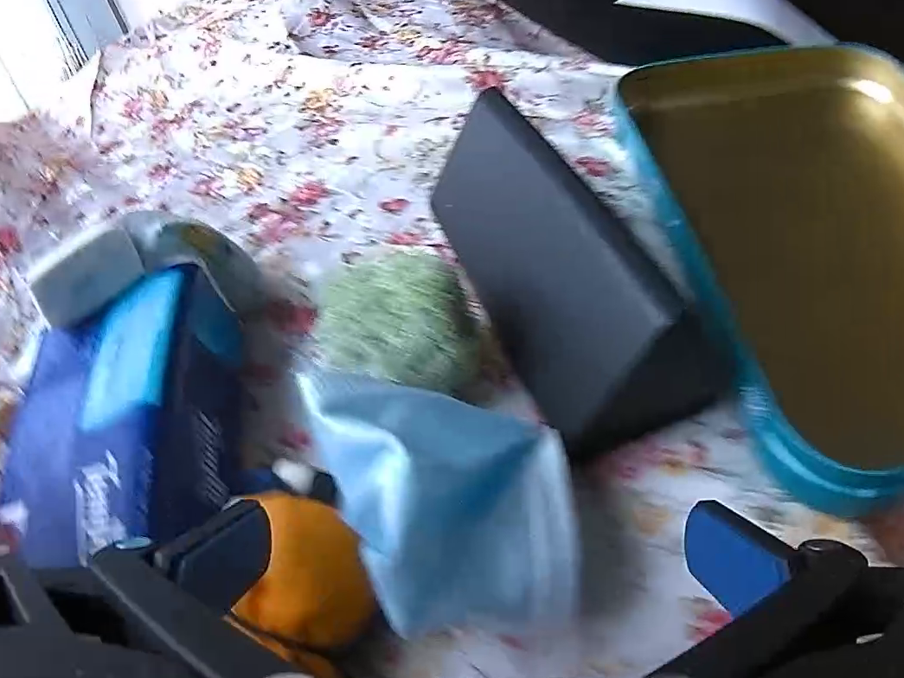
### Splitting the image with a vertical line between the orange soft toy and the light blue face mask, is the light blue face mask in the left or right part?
right

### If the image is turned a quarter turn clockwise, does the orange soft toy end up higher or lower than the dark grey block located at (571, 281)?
higher

